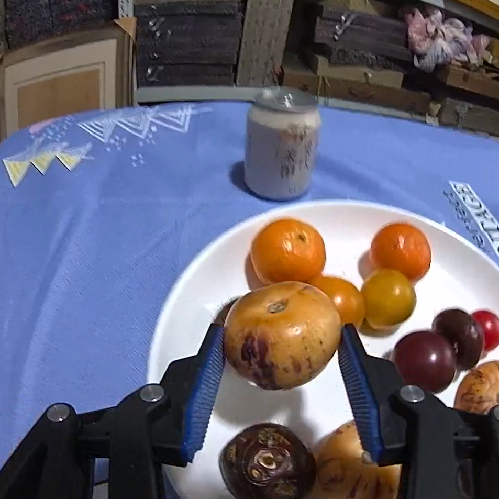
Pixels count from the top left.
> From the camera's view, to catch the red cherry tomato at (490, 323) before it topples sideways into the tan-orange fruit at (280, 330), put the support on its left or right side?
left
> If I stand where the camera is, which way do I move my hand to go from the tan-orange fruit at (280, 330) to the red cherry tomato at (490, 323), right or left?
right
> With a depth crop keeping only points farther than some threshold, which of the red cherry tomato at (490, 323) or the tan-orange fruit at (280, 330) could be kept while the other is removed?
the red cherry tomato
